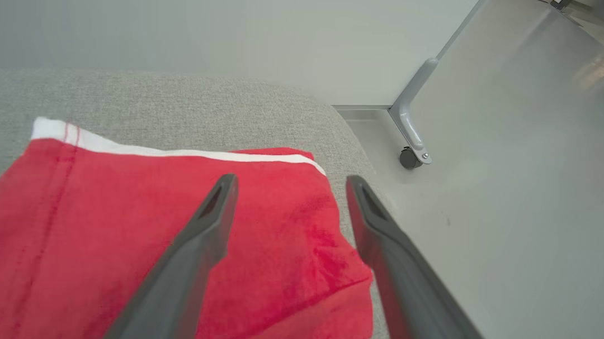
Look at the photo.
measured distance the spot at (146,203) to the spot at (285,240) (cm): 6.6
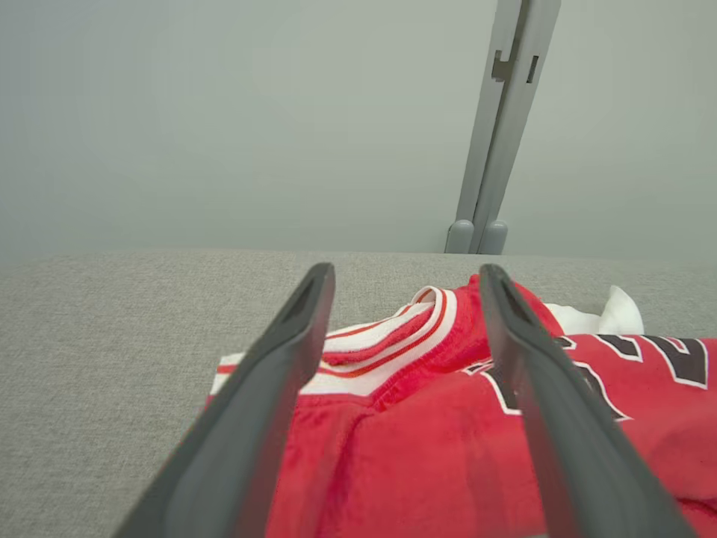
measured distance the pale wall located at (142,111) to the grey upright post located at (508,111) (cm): 51.3
